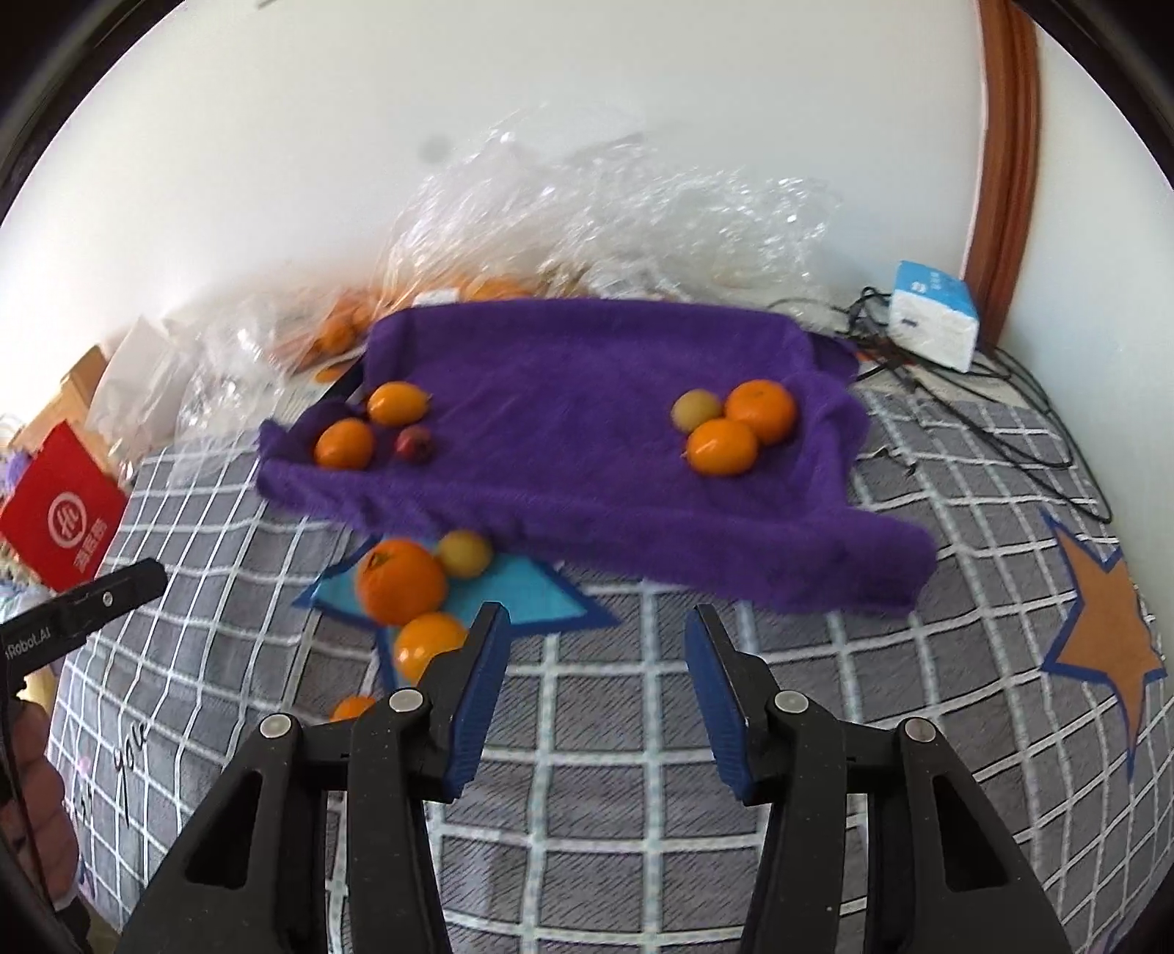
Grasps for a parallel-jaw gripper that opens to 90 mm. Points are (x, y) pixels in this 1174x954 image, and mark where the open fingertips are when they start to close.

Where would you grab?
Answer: [[391, 470], [446, 438]]

